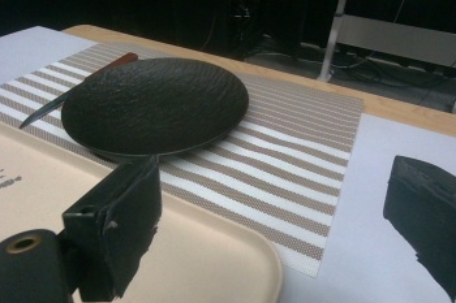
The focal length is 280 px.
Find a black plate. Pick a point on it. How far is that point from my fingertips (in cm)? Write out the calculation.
Where the fingertips would meet: at (266, 172), depth ≈ 11.2 cm
Black plate: at (158, 107), depth ≈ 34.2 cm
Ahead = object depth - fingertip depth = 34.2 - 11.2 = 23.0 cm
Right of the fingertips ≈ -11.3 cm
Down from the fingertips ≈ -6.5 cm
Total distance = sqrt(ahead^2 + right^2 + down^2) = sqrt(23.0^2 + (-11.3)^2 + (-6.5)^2) = 26.4 cm
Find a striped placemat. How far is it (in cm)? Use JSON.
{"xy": [262, 177], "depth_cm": 27.5}
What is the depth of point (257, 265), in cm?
20.7
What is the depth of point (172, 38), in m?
1.524
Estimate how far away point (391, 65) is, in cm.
191.0
